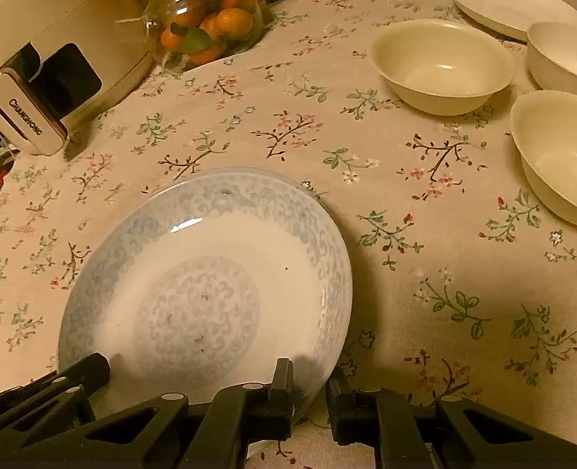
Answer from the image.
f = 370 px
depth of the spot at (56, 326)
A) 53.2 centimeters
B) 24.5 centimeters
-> B) 24.5 centimeters
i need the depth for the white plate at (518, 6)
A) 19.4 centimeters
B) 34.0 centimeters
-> B) 34.0 centimeters
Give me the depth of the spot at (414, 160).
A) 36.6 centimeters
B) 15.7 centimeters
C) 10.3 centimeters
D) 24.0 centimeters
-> D) 24.0 centimeters
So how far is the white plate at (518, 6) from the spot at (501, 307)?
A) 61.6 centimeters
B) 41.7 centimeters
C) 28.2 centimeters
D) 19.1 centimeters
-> B) 41.7 centimeters
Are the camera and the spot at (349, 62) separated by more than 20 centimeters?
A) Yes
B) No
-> A) Yes
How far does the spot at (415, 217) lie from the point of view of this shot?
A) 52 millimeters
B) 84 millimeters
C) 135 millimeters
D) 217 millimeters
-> D) 217 millimeters
